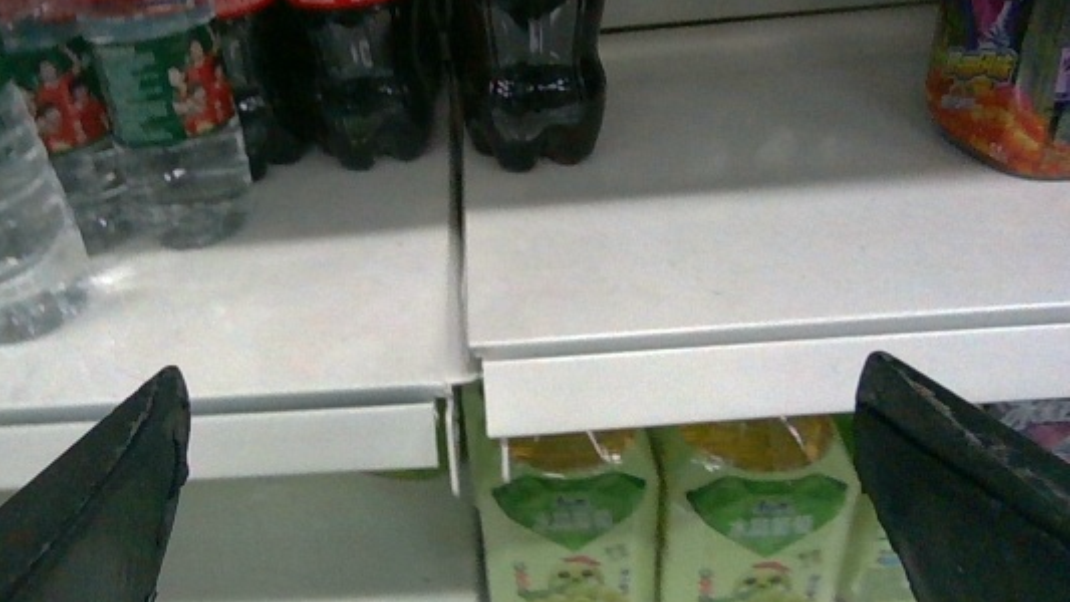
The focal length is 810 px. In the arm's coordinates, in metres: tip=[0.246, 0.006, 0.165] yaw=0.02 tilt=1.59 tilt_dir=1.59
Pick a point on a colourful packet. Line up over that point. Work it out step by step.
Colourful packet: pixel (1006, 31)
Going straight down, the gripper lands: below the image
Offset right in the image ≈ 0.243 m
Offset up in the image ≈ 0.287 m
Image right, in the arm's axes = (cos(yaw), sin(yaw)) = (cos(0.02), sin(0.02)) = (1.000, 0.020)
Image up, in the arm's axes = (-sin(yaw), cos(yaw)) = (-0.020, 1.000)
Move = offset right × image right + offset up × image up = 0.243 × (1.000, 0.020) + 0.287 × (-0.020, 1.000) = (0.237, 0.292) m
New position = tip + move = (0.246, 0.006) + (0.237, 0.292) = (0.483, 0.298) m
Length of the move = √(0.237² + 0.292²) = 0.376 m
Already lined up (within 0.02 m)? 0.376 ≥ 0.02, so no
